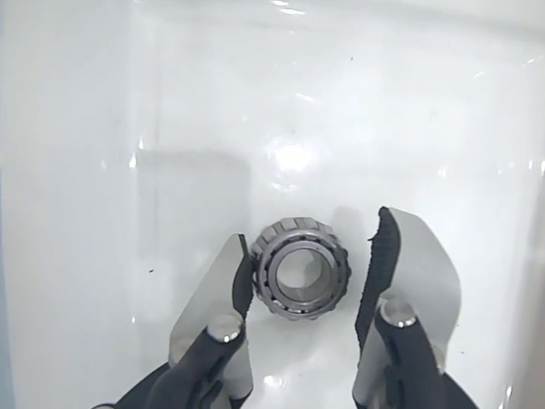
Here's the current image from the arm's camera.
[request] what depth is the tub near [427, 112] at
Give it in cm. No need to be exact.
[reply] Its depth is about 13 cm.
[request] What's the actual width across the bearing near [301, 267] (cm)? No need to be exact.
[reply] It's about 3 cm across.
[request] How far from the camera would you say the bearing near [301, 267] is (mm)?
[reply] Maybe 130 mm.
